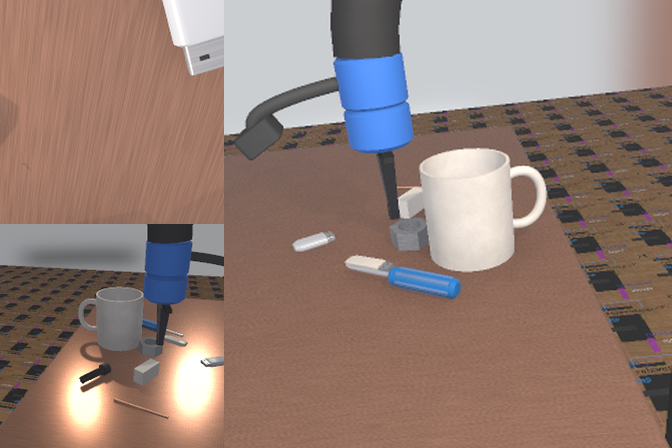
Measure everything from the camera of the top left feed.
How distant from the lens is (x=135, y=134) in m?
0.14

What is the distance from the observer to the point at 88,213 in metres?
0.15

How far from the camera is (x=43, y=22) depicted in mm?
127

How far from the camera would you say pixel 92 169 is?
146mm

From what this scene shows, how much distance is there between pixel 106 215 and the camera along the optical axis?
154 mm

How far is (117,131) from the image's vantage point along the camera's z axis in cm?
14.0
